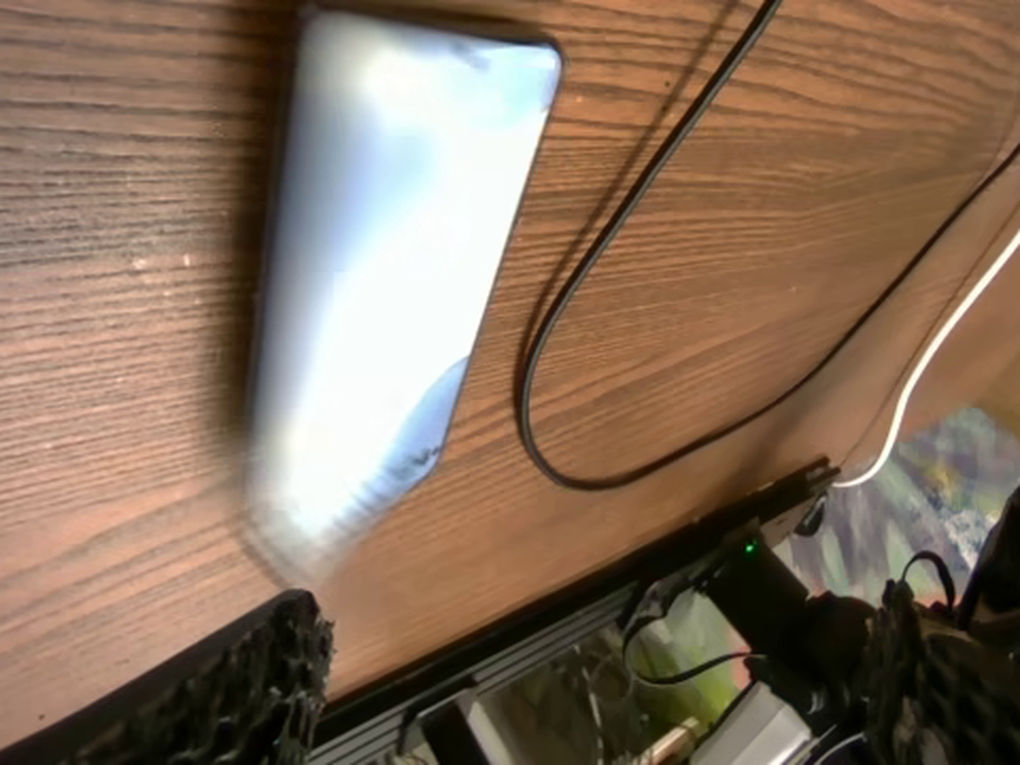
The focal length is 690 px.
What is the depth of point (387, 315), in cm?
19.6
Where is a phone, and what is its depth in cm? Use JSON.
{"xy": [419, 98], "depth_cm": 15.7}
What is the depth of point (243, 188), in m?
0.161
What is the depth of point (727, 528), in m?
0.535
